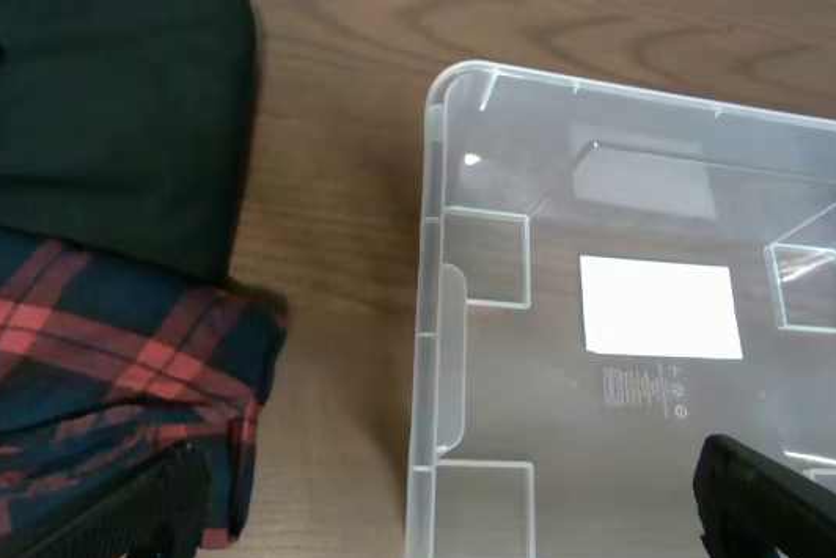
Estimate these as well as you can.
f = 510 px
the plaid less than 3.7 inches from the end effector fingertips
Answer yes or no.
no
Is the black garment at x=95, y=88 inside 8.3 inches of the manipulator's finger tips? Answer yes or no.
no
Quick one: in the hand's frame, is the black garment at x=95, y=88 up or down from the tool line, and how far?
up: 1.7 inches
